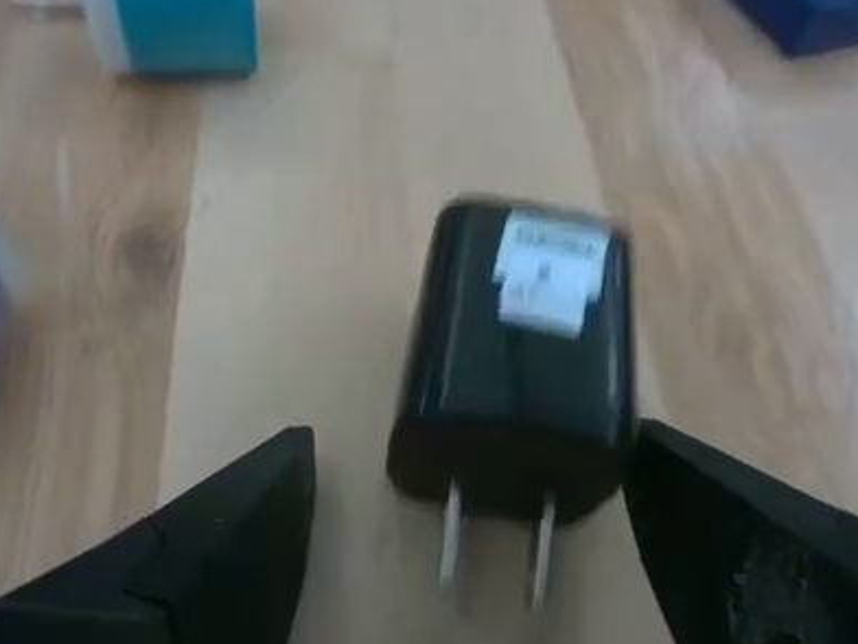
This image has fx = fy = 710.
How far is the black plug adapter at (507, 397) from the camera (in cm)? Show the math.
Real span ≈ 3.1 cm
Opposite edges: (402, 375), (634, 424)
Apparent span = √((634 - 402)² + (424 - 375)²) = 237 px
Distance from the camera = focal length × real span / apparent span = 710 × 3.1 / 237 = 9.3 cm
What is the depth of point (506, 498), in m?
0.10
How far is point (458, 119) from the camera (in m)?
0.17
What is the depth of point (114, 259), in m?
0.14
